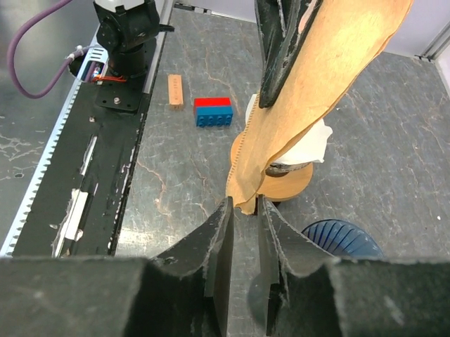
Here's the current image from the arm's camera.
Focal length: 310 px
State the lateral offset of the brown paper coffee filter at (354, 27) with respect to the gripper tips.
0.041 metres to the right
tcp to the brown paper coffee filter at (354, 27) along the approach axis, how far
about 0.030 metres
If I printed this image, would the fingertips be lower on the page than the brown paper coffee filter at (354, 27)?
yes
